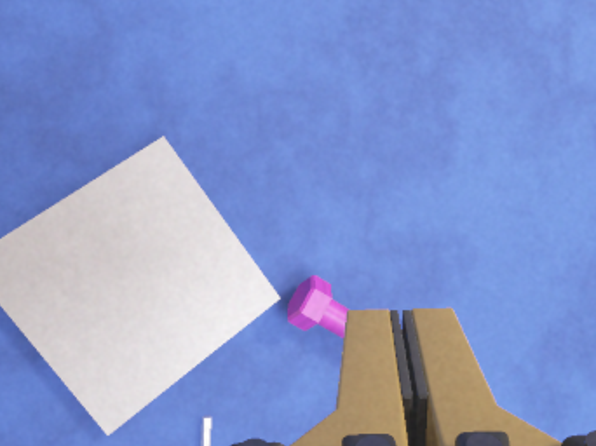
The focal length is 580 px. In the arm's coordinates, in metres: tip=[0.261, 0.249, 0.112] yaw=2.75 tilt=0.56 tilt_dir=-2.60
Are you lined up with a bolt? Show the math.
Bolt: at (316, 307)
Going straight down, the gripper lands at: (254, 288)
Offset right in the image ≈ 0.021 m
Offset up in the image ≈ -0.007 m
Image right, in the arm's axes = (cos(yaw), sin(yaw)) = (cos(2.75), sin(2.75)) = (-0.924, 0.382)
Image up, in the arm's axes = (-sin(yaw), cos(yaw)) = (-0.382, -0.924)
Move = offset right × image right + offset up × image up = 0.021 × (-0.924, 0.382) + (-0.007) × (-0.382, -0.924) = (-0.017, 0.014) m
Goal = tip + move = (0.261, 0.249) + (-0.017, 0.014) = (0.244, 0.263) m
Distance to move = √((-0.017)² + 0.014²) = 0.022 m
Lined up (within 0.02 m)? 0.022 ≥ 0.02, so no
